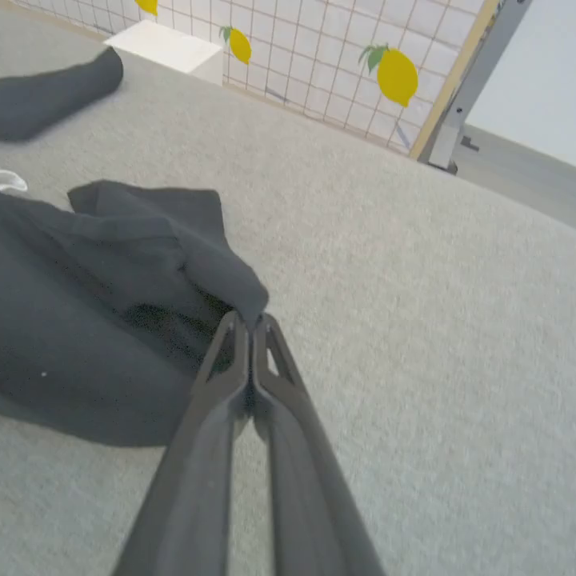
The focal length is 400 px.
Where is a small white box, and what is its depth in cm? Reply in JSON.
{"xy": [150, 41], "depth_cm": 88.4}
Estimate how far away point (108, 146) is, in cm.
31.0
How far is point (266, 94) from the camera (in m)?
0.913
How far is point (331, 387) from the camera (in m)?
0.213
